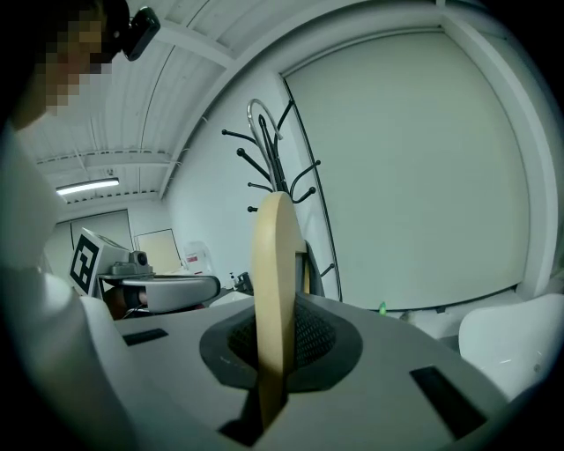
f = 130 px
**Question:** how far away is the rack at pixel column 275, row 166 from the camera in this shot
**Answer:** 46.0 centimetres.

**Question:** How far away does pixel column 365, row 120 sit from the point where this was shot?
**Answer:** 60.1 centimetres.

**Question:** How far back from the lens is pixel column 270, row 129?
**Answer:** 82.4 centimetres.

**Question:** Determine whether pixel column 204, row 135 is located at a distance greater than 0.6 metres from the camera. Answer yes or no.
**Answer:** Yes.

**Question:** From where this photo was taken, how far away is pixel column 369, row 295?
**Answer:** 77.0 centimetres.

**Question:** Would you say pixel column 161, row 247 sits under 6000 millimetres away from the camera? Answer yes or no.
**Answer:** Yes.

